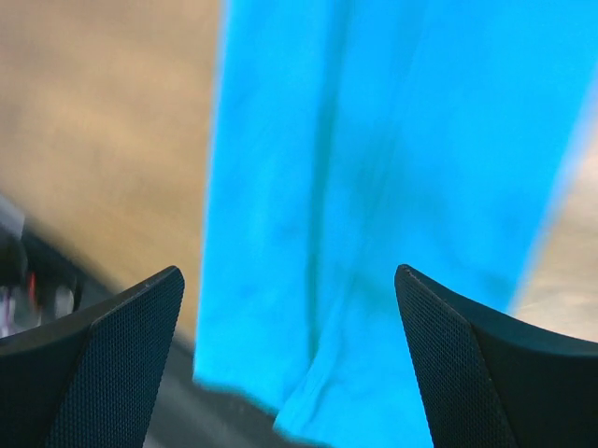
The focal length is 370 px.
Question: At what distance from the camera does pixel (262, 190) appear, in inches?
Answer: around 10.8 inches

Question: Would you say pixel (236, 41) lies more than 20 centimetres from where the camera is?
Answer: yes

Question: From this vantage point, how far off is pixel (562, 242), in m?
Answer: around 0.205 metres

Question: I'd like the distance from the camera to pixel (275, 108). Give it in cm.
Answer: around 26.0 centimetres

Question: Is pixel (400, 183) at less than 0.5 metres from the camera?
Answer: yes

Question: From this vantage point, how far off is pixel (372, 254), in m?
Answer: around 0.248 metres

